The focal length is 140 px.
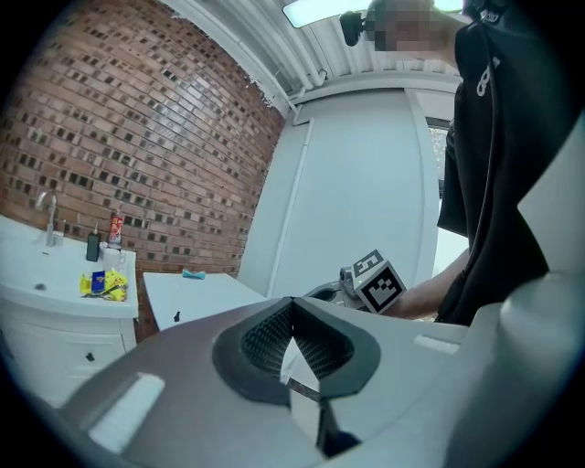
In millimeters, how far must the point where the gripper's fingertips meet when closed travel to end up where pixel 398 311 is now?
186

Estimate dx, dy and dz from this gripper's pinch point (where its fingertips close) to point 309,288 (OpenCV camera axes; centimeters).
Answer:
(10.2, 31.8, 75.6)

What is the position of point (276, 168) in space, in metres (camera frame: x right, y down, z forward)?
(-0.155, -0.612, 1.253)

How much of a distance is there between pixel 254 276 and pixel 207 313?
0.65 meters

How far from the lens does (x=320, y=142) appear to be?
1.07 metres

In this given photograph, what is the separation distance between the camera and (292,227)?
1.03 metres

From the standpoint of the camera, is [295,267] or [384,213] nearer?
[384,213]

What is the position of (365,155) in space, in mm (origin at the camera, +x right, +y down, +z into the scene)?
(521, -550, 853)

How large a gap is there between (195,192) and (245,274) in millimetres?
785

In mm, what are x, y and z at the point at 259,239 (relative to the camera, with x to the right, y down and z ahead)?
(-291, 68, 1175)

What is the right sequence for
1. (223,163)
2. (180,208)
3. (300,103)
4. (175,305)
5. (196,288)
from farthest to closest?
1. (300,103)
2. (223,163)
3. (180,208)
4. (196,288)
5. (175,305)

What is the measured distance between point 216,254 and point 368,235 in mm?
1095

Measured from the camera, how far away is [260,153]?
1.18 m

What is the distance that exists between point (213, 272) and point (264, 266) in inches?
16.68

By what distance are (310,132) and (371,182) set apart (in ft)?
2.55

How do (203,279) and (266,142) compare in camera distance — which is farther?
(266,142)

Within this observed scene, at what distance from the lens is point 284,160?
1.23 m

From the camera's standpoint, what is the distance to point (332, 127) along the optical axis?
1.04 m

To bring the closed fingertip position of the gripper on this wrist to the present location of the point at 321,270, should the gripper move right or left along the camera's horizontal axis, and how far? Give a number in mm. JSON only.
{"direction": "right", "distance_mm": 175}

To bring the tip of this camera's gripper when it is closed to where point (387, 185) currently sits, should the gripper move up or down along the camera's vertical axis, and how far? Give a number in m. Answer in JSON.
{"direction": "up", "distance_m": 0.351}

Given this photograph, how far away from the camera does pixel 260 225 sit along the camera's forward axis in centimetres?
120.2

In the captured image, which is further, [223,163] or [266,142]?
[266,142]

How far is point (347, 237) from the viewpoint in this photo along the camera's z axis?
32.16 inches

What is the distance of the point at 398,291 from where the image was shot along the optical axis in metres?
0.17

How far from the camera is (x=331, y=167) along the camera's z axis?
96.8 centimetres

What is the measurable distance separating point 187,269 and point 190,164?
0.71 meters

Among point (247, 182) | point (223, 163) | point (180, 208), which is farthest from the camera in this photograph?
point (247, 182)
